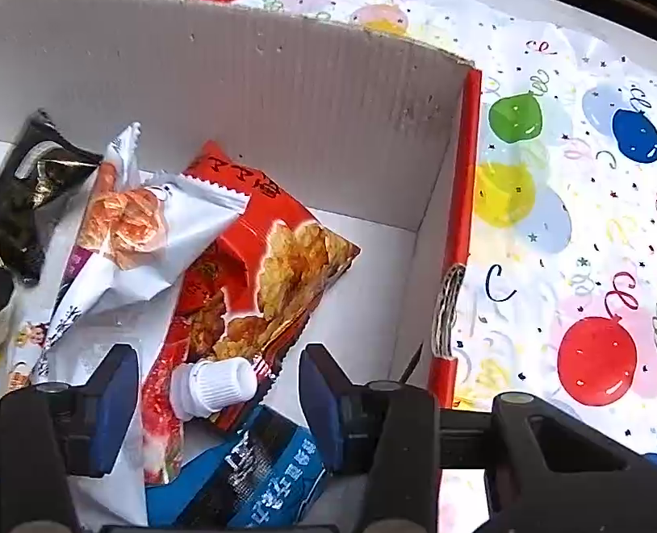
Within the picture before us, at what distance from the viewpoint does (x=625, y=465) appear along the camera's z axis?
73mm

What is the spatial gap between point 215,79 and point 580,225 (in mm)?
208

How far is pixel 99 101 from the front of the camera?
267 millimetres

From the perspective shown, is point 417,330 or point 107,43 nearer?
point 417,330

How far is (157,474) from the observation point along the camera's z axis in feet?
0.616

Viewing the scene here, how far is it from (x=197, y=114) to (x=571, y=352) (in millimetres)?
209

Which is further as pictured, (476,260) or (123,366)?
(476,260)

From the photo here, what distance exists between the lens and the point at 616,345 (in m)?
0.276

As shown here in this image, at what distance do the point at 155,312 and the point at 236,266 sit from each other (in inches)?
1.39

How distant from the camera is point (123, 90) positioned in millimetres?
260

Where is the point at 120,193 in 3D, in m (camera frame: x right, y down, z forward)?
(-0.061, -0.022, 0.171)

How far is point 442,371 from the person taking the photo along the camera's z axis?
0.152 meters

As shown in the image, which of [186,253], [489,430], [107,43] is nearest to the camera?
[489,430]

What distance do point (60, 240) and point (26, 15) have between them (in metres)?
0.107

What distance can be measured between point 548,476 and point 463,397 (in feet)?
0.622

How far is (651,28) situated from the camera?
5.238 ft

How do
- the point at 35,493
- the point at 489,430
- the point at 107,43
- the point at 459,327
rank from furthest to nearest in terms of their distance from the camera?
1. the point at 459,327
2. the point at 107,43
3. the point at 489,430
4. the point at 35,493

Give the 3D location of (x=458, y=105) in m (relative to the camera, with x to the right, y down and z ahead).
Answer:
(0.050, -0.059, 0.219)

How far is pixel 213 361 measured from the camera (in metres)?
0.205

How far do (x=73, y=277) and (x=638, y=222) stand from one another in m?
0.303

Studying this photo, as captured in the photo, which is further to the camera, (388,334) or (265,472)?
(388,334)

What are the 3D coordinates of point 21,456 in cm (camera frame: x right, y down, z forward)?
(-3.8, 2.6, 6.8)

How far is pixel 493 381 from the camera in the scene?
0.261 meters
